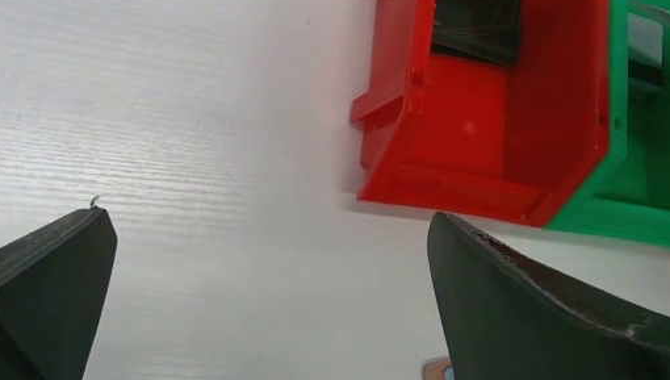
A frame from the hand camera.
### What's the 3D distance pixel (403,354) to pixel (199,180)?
158 mm

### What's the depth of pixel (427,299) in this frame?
356 mm

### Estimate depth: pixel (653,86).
418 mm

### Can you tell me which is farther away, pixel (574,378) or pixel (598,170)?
pixel (598,170)

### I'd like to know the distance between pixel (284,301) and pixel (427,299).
90 mm

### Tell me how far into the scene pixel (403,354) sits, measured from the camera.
346 mm

